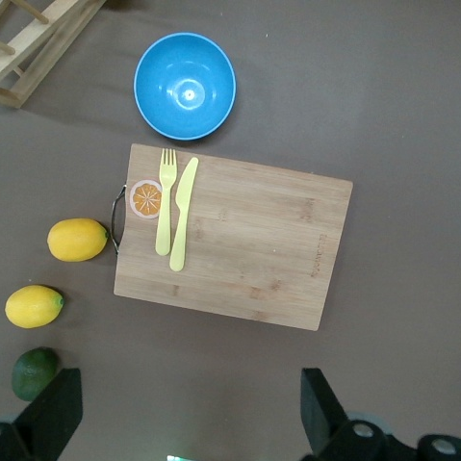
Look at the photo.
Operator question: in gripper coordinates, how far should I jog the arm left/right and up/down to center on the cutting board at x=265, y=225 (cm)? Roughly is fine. right by 8 / up by 4
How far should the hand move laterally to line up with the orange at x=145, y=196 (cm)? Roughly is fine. left by 9
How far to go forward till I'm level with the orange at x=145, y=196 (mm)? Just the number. 399
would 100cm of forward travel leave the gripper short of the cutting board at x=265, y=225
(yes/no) No.
